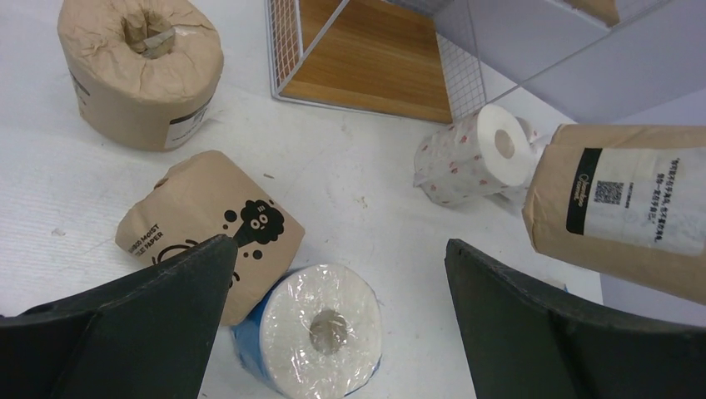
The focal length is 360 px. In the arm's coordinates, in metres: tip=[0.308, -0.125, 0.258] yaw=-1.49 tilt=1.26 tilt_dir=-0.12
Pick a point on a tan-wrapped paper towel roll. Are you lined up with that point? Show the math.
Tan-wrapped paper towel roll: pixel (146, 81)
Spot straight below the gripper: (210, 286)
Offset right in the image ≈ -0.085 m
Offset up in the image ≈ 0.130 m
Image right, in the arm's axes = (cos(yaw), sin(yaw)) = (cos(-1.49), sin(-1.49)) = (0.081, -0.997)
Image up, in the arm's axes = (-sin(yaw), cos(yaw)) = (0.997, 0.081)
Move = offset right * image right + offset up * image up = -0.085 * (0.081, -0.997) + 0.130 * (0.997, 0.081) = (0.123, 0.095) m
Target = tip + move = (0.308, -0.125) + (0.123, 0.095) = (0.431, -0.030) m
Distance to move = sqrt(0.123^2 + 0.095^2) = 0.155 m
Lined up (within 0.02 m)? 0.155 >= 0.02, so no
